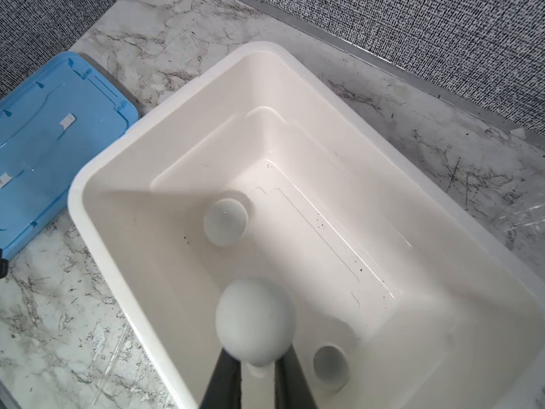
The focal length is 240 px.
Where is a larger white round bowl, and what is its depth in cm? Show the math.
Position in the image: (226, 222)
Edge pixels: (219, 246), (231, 198)
Size in pixels = √((231 − 219)² + (246 − 198)²) = 49 px
True size ≈ 7.1 cm
Distance = focal length × true size / size in pixels = 240 × 7.1 / 49 = 34.8 cm
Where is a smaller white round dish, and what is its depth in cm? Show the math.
Position in the image: (331, 366)
Edge pixels: (316, 375), (346, 360)
Size in pixels = √((346 − 316)² + (375 − 360)²) = 34 px
True size ≈ 3.9 cm
Distance = focal length × true size / size in pixels = 240 × 3.9 / 34 = 27.5 cm
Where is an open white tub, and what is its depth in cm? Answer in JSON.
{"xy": [80, 188], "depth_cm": 21.0}
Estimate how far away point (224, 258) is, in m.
0.356
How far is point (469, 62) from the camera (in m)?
0.375
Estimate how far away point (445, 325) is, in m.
0.226
